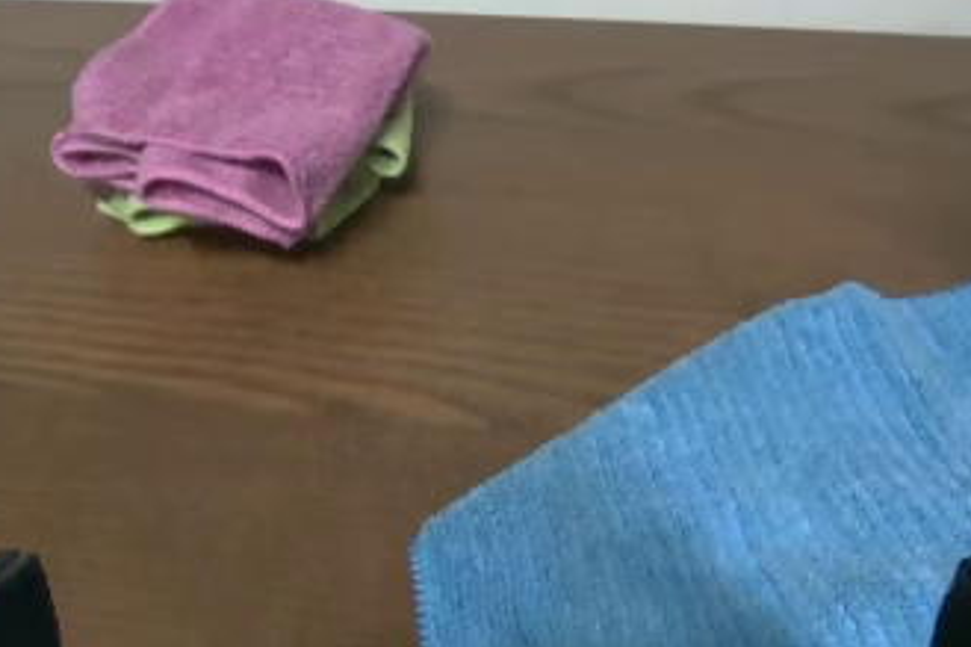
Along where the gripper points, the separation between its tips and the purple cloth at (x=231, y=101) is 31.6cm.
The left/right displacement of the purple cloth relative to the tool tip is 10.6cm to the left.
